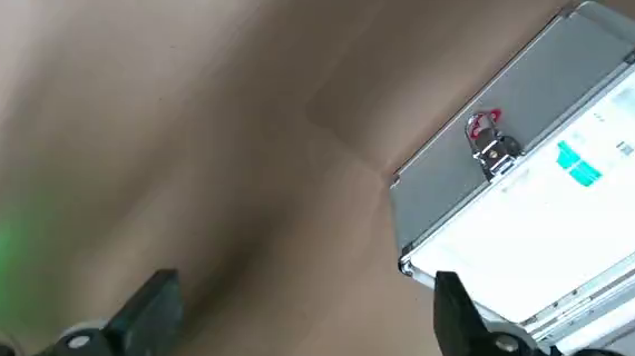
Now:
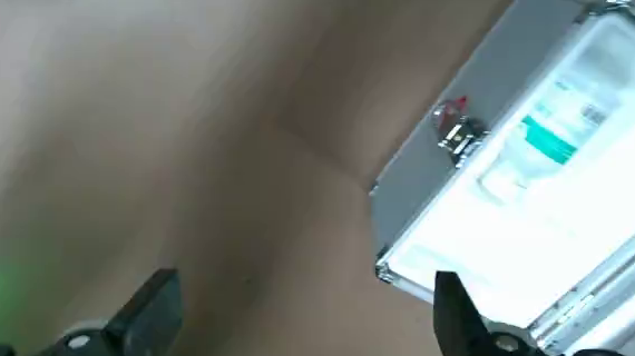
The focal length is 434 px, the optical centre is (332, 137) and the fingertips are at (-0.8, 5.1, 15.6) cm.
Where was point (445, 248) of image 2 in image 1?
[464, 249]
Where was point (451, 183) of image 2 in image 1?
[482, 195]
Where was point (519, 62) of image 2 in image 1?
[560, 88]
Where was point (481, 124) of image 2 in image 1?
[517, 143]
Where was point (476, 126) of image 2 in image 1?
[512, 145]
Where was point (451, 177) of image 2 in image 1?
[483, 190]
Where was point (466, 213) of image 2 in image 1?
[489, 220]
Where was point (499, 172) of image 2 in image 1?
[526, 187]
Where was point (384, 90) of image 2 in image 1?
[416, 91]
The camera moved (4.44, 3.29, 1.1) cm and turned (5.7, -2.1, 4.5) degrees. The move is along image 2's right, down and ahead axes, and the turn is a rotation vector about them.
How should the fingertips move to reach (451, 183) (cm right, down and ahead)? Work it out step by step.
In image 1: (482, 195)
Lens distortion: small
With the camera's turn undone = (482, 195) rotated by (-5.7, 2.1, -4.5) degrees = (509, 228)
Parallax in x = 509 - 451 = 58 px
Pixels from centre = 509 - 332 = 177 px
Depth = (focal length * move right - pixels from centre * move ahead) / parallax = (434 * 4.44 - 177 * 1.1) / 58 = (1926.96 - 194.7) / 58 = 1732.26 / 58 = 29.9 cm
Right of the camera = (x - centre x) * depth / focal length = (451 - 332) * 29.9 / 434 = 8.2 cm
Down from the camera = (y - centre y) * depth / focal length = (183 - 137) * 29.9 / 434 = 3.2 cm
From the fingertips = (right, down, depth) - fingertips = (8.2, 3.2, 29.9) - (-0.8, 5.1, 15.6) = (9.0, -1.9, 14.3) cm
If I closed now, would that point be between the fingertips? no
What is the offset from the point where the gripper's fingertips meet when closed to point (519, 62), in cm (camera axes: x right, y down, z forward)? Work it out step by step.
In image 1: (560, 88)
Lens distortion: small
With the camera's turn undone = (560, 88) rotated by (-5.7, 2.1, -4.5) degrees = (576, 112)
Parallax in x = 576 - 519 = 57 px
Pixels from centre = 576 - 332 = 244 px
Depth = (focal length * move right - pixels from centre * move ahead) / parallax = (434 * 4.44 - 244 * 1.1) / 57 = (1926.96 - 268.4) / 57 = 1658.56 / 57 = 29.1 cm
Right of the camera = (x - centre x) * depth / focal length = (519 - 332) * 29.1 / 434 = 12.5 cm
Down from the camera = (y - centre y) * depth / focal length = (62 - 137) * 29.1 / 434 = -5.0 cm
From the fingertips = (right, down, depth) - fingertips = (12.5, -5.0, 29.1) - (-0.8, 5.1, 15.6) = (13.3, -10.1, 13.5) cm
If I closed now, would that point be between the fingertips? no
